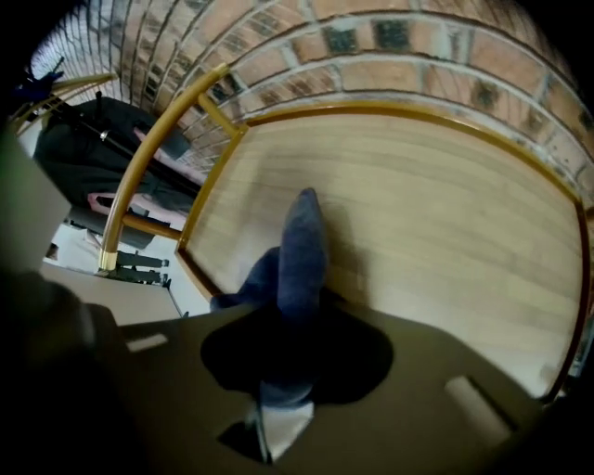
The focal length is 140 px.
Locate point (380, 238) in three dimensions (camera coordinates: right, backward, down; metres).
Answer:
(0.068, -0.103, 0.005)

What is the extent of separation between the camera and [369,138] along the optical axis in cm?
12.8

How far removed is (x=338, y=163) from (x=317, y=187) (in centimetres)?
3.5

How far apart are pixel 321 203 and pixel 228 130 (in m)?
0.250

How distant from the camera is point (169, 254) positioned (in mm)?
1751

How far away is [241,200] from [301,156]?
0.319ft

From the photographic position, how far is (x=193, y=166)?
85.7 centimetres

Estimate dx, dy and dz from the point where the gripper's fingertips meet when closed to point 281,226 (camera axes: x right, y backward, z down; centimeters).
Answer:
(-0.8, -3.7, -5.9)

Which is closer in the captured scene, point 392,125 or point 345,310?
point 345,310

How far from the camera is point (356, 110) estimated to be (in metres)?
0.139

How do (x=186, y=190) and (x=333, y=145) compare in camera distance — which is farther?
(x=186, y=190)

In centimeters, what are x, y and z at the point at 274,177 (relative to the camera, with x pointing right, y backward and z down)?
(-2.8, -16.8, -6.9)

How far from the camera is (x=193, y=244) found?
0.206 m

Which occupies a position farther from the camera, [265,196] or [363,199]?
[265,196]

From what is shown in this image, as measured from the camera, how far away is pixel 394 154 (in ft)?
0.370

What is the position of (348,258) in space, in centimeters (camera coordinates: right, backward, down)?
(4.2, -10.9, 2.1)

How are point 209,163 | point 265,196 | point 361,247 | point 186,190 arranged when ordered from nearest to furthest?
point 361,247 → point 265,196 → point 186,190 → point 209,163

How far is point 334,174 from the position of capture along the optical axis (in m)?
0.135

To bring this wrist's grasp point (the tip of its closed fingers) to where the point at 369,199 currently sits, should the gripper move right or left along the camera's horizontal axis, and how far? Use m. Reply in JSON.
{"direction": "right", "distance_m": 0.072}

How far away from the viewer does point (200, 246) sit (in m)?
0.195

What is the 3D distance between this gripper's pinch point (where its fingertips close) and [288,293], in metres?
0.026

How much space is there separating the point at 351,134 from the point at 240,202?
16.4 centimetres

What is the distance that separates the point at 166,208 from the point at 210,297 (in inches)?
22.06

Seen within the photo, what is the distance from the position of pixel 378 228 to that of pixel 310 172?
0.093m

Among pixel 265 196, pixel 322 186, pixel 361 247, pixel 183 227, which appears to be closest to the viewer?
pixel 361 247

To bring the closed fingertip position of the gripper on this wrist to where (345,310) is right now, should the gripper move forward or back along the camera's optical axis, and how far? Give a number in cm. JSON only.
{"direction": "back", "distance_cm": 3.3}

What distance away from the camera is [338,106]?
144 mm
